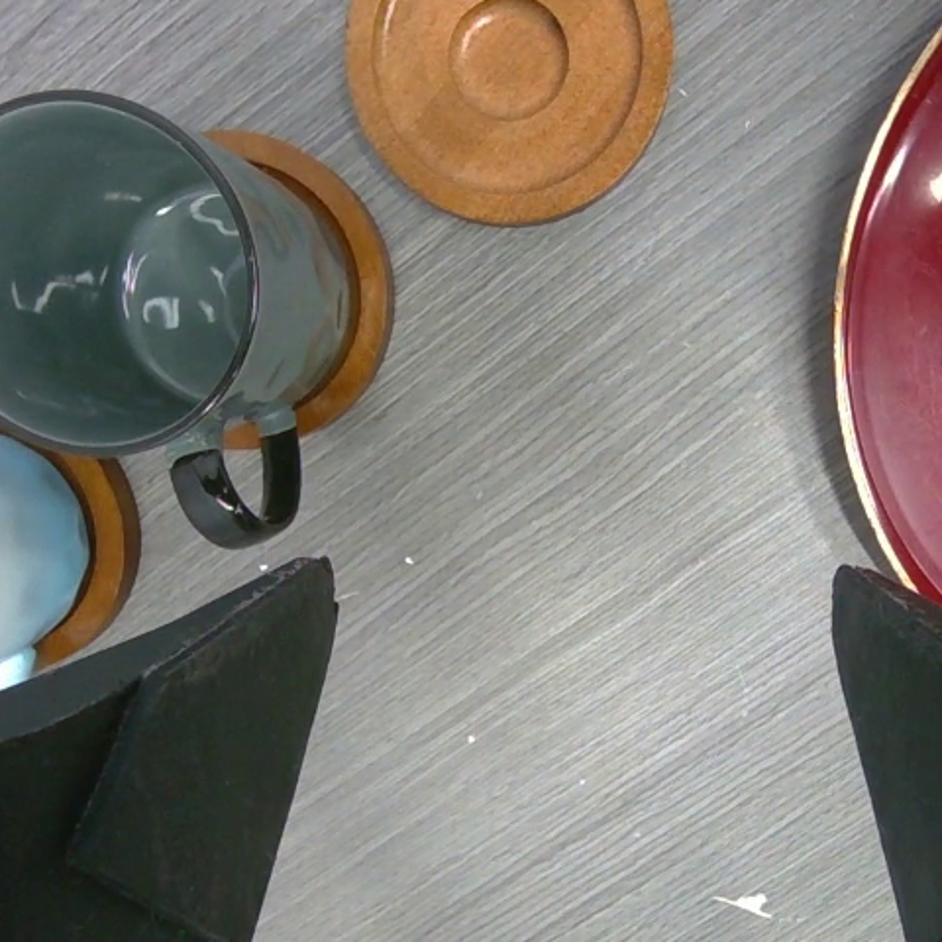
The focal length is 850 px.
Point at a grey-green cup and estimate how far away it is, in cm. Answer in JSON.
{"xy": [128, 273], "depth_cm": 28.5}
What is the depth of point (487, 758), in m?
0.326
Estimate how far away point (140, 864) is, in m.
0.086
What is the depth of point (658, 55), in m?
0.278
